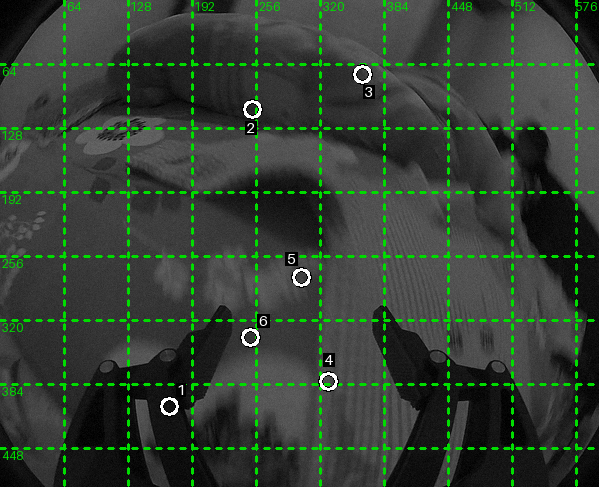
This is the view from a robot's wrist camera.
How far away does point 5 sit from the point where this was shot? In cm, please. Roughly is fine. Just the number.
25

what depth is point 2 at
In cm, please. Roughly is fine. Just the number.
49

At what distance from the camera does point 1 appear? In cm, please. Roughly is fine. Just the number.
5

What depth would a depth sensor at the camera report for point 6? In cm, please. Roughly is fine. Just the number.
19

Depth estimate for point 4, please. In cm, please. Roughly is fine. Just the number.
17

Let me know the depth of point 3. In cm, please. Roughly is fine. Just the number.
42

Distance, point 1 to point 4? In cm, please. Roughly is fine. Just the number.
15

